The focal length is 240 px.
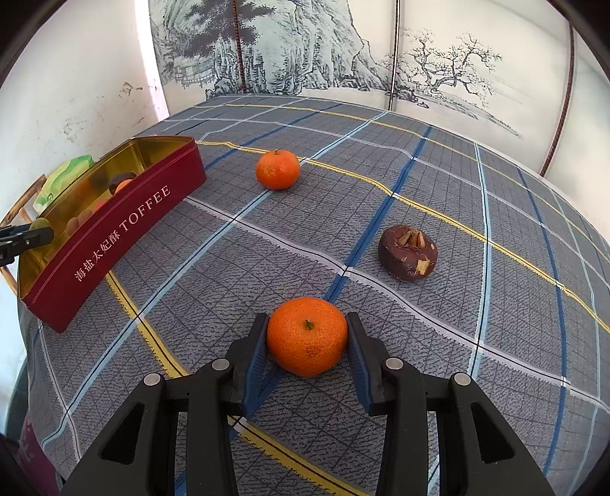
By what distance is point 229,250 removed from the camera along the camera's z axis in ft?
0.547

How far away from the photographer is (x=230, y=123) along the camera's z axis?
375mm

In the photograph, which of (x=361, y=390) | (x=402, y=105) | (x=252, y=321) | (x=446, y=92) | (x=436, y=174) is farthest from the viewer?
(x=402, y=105)

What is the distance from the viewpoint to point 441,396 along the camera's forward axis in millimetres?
62

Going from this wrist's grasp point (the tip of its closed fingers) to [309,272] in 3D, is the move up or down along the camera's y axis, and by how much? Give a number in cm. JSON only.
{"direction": "up", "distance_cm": 2.7}

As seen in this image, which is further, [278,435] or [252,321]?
[252,321]

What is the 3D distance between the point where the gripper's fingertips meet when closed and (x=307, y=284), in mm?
27

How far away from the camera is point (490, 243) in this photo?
0.169 meters

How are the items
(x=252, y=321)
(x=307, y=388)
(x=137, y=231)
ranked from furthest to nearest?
(x=137, y=231) > (x=252, y=321) > (x=307, y=388)

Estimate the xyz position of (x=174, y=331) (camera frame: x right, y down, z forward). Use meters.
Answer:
(-0.081, 0.045, 0.124)

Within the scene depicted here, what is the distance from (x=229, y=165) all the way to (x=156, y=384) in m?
0.250

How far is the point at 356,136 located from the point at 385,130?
0.074 meters

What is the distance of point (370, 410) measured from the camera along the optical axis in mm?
64

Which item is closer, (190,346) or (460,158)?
(190,346)

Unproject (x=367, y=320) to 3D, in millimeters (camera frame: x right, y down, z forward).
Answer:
(36, 36, 130)

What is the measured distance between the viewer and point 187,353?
4.56 inches

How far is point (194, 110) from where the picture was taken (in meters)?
0.511

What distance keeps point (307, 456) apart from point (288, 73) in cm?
82.8

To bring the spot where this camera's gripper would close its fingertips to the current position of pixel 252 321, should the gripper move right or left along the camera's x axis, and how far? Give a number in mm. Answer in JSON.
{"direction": "left", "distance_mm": 32}

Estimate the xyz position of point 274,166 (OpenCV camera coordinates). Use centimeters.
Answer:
(-2.7, -8.0, 19.3)

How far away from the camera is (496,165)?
294 millimetres

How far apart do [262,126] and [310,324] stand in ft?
1.166

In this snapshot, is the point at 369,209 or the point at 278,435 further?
the point at 369,209

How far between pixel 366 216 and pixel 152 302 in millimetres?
178

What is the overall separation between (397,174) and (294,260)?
0.164 metres

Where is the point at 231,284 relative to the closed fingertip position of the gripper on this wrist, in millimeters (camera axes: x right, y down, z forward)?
(-49, -20, 18)

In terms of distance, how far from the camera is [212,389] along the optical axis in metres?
0.064
